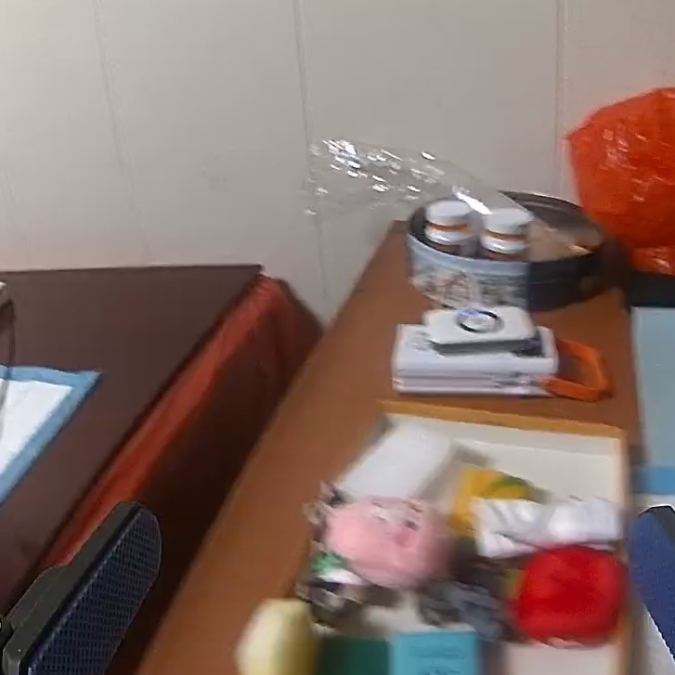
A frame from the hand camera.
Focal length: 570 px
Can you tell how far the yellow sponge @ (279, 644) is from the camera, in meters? ~0.269 meters.
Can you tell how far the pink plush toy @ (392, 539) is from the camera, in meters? ~0.322 meters.
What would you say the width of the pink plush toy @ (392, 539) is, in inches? ~3.0 inches.
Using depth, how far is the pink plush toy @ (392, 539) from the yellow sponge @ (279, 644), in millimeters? ~91 millimeters.
